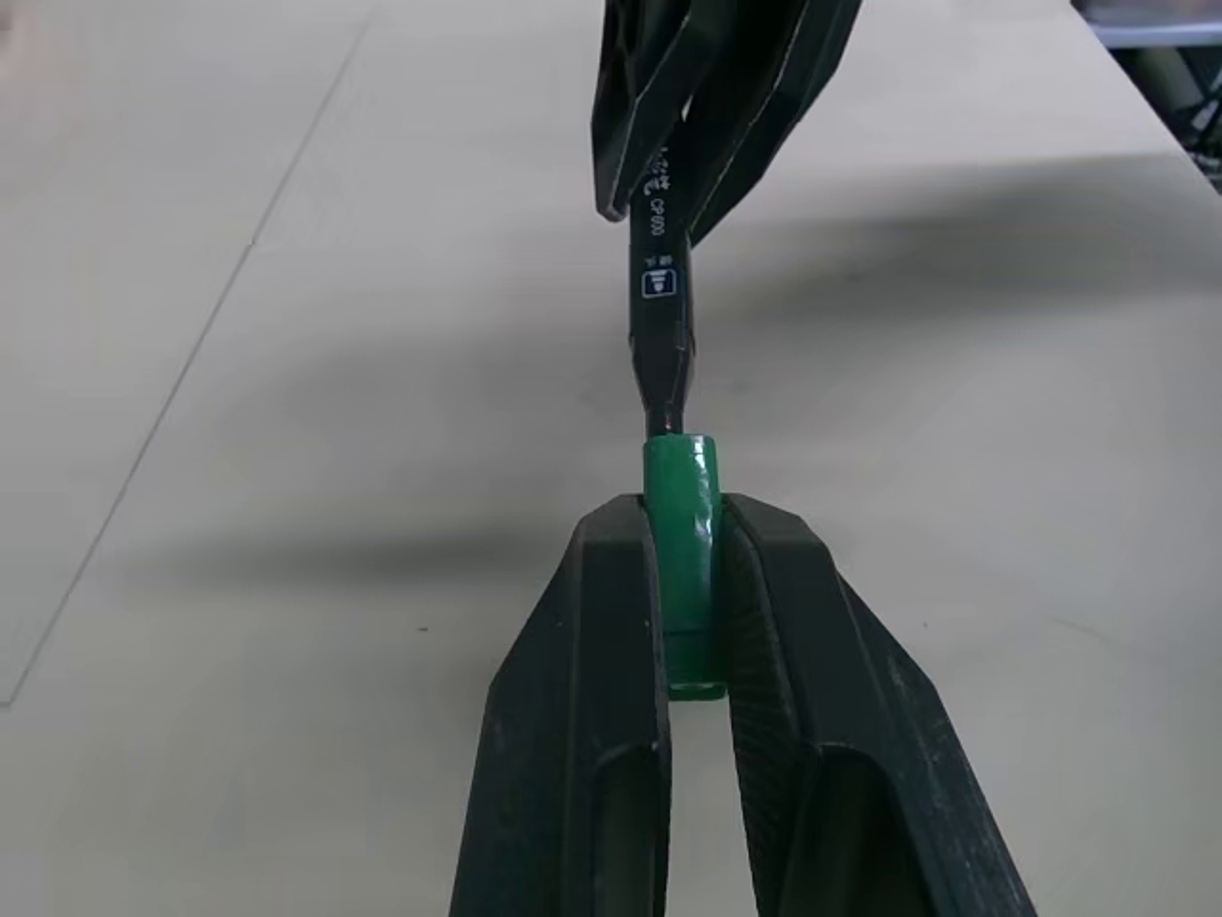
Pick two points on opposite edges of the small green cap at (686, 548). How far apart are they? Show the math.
Actual size ≈ 3.4 cm
Endpoints: (677, 433), (699, 698)
Size in pixels = √((699 - 677)² + (698 - 433)²) = 266 px
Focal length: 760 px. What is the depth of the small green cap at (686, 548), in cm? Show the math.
Depth = focal length × actual size / size in pixels = 760 × 3.4 / 266 = 9.7 cm
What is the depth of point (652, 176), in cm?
11.6
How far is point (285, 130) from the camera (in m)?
0.35
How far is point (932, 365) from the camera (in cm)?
22.6
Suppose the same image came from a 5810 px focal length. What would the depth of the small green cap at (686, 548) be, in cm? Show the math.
Depth = focal length × actual size / size in pixels = 5810 × 3.4 / 266 = 74.3 cm
